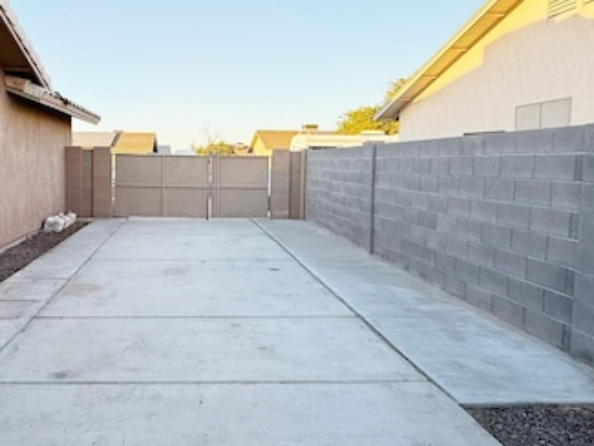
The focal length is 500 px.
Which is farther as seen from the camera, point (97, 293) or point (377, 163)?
point (377, 163)

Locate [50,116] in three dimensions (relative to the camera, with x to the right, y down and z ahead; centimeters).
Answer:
(-594, -258, 1095)

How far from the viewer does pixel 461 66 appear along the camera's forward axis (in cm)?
1403

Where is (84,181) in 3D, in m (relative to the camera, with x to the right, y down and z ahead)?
(-5.86, -1.14, 12.83)

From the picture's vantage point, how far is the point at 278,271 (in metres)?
7.43

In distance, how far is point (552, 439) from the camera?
3332mm

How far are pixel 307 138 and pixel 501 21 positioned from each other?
12.9 metres

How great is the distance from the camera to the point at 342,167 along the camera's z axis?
429 inches

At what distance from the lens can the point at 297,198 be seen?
563 inches

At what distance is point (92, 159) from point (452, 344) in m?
10.9

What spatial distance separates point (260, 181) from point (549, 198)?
9881mm

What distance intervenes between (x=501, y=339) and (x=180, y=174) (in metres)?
10.3

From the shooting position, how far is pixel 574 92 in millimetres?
10519

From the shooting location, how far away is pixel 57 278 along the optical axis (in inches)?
246

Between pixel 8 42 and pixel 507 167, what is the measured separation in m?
6.98

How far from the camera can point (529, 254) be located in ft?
17.3

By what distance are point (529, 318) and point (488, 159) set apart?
1.70 meters

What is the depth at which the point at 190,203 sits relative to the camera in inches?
545

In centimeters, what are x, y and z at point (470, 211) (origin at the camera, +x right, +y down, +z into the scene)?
(186, -17, 626)
